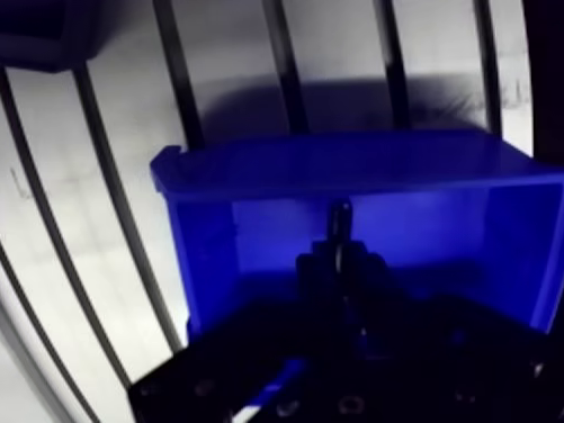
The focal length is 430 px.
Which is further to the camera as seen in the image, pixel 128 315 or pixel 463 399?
pixel 128 315

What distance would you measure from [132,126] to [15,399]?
0.254 meters

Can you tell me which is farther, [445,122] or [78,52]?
[445,122]

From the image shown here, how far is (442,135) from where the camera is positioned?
0.191m

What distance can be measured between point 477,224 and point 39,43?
237 millimetres

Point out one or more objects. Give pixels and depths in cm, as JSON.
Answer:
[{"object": "dark bolt", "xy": [341, 216], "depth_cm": 17.1}]

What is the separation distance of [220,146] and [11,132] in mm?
123

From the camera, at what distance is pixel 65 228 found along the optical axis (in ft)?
0.743

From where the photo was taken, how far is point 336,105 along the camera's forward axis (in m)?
0.199

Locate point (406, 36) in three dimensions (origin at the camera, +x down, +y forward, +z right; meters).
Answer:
(-0.082, 0.184, 0.059)

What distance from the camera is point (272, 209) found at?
0.219 m

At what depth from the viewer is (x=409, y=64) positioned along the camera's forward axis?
0.190 meters

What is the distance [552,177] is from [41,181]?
0.825 feet

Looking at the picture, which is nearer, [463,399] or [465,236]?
[463,399]

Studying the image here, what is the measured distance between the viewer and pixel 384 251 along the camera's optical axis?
0.229 metres

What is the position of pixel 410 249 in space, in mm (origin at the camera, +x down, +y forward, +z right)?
(20, 228, 70)

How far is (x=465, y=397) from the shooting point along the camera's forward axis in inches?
3.11

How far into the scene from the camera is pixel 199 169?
0.163m
